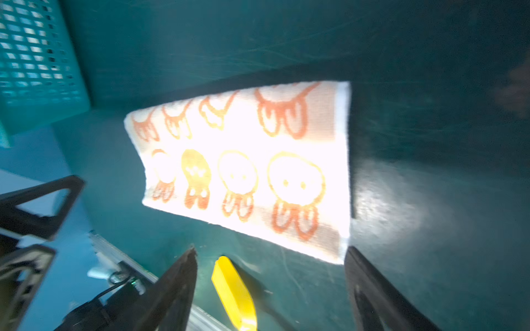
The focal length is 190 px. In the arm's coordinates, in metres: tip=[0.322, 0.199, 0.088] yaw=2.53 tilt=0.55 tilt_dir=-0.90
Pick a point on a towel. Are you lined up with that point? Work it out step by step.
Towel: pixel (243, 154)
Where the gripper would land: (303, 201)
Gap right in the image ~ -0.057 m
Gap up in the image ~ 0.027 m
Image right, in the arm's axes = (cos(yaw), sin(yaw)) = (cos(2.53), sin(2.53)) = (-0.819, 0.574)
Image up, in the arm's axes = (-sin(yaw), cos(yaw)) = (-0.574, -0.819)
Move = gap right * image right + gap up * image up = -0.057 * (-0.819, 0.574) + 0.027 * (-0.574, -0.819) = (0.031, -0.055) m
Target = tip + move = (0.322, 0.199) + (0.031, -0.055) = (0.353, 0.144) m
Length of the move = sqrt(0.031**2 + (-0.055)**2) = 0.063 m
Lined up (within 0.02 m)? 0.063 >= 0.02, so no
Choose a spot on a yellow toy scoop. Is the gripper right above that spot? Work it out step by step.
Yellow toy scoop: pixel (230, 288)
Where the gripper would land: (303, 201)
Gap right in the image ~ -0.083 m
Gap up in the image ~ -0.139 m
Image right, in the arm's axes = (cos(yaw), sin(yaw)) = (cos(2.53), sin(2.53)) = (-0.819, 0.574)
Image up, in the arm's axes = (-sin(yaw), cos(yaw)) = (-0.574, -0.819)
Move = gap right * image right + gap up * image up = -0.083 * (-0.819, 0.574) + (-0.139) * (-0.574, -0.819) = (0.148, 0.066) m
Target = tip + move = (0.322, 0.199) + (0.148, 0.066) = (0.470, 0.265) m
Length of the move = sqrt(0.148**2 + 0.066**2) = 0.162 m
Lined up (within 0.02 m)? 0.162 >= 0.02, so no
